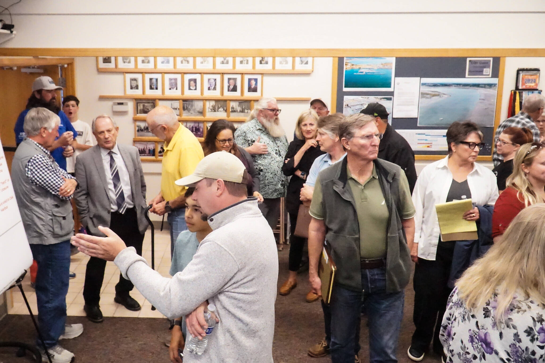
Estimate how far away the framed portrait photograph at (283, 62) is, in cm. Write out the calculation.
Endpoints: (275, 63), (292, 63)
Physical span ≈ 13.5 cm
Apparent span = 292 - 275 = 17 px
Focal length ≈ 470 px
Distance = focal length * physical span / apparent span = 470 * 13.5 / 17 = 373.2 cm
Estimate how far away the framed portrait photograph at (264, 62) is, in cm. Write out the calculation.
Endpoints: (255, 63), (272, 63)
Physical span ≈ 13.0 cm
Apparent span = 272 - 255 = 17 px
Distance = focal length * physical span / apparent span = 470 * 13.0 / 17 = 359.4 cm
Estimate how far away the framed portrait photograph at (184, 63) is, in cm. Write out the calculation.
Endpoints: (176, 62), (193, 62)
Physical span ≈ 13.2 cm
Apparent span = 193 - 176 = 17 px
Distance = focal length * physical span / apparent span = 470 * 13.2 / 17 = 364.9 cm
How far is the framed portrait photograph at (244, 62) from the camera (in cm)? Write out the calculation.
Endpoints: (235, 63), (252, 63)
Physical span ≈ 13.5 cm
Apparent span = 252 - 235 = 17 px
Distance = focal length * physical span / apparent span = 470 * 13.5 / 17 = 373.2 cm
